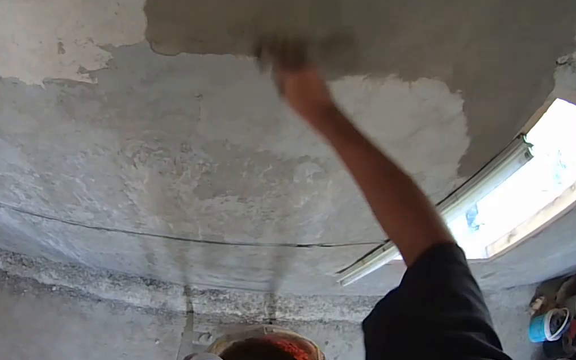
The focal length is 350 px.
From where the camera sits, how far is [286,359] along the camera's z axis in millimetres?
719

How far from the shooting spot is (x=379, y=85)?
0.625 meters

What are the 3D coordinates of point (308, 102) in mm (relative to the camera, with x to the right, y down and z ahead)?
(31, -109, 486)

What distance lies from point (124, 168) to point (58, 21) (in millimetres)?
488

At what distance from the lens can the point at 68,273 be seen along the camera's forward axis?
1971 millimetres

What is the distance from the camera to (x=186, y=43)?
531 mm

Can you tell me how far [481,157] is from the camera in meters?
0.832

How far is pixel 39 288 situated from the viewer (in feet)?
6.180

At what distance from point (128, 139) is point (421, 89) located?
2.143ft

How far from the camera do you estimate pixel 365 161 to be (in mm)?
457

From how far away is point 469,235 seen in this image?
6.086 feet

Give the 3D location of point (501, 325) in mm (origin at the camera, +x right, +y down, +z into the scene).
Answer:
(1981, 1276, 2519)

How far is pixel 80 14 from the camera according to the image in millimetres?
445

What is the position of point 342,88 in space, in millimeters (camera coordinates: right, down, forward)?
(104, -166, 632)
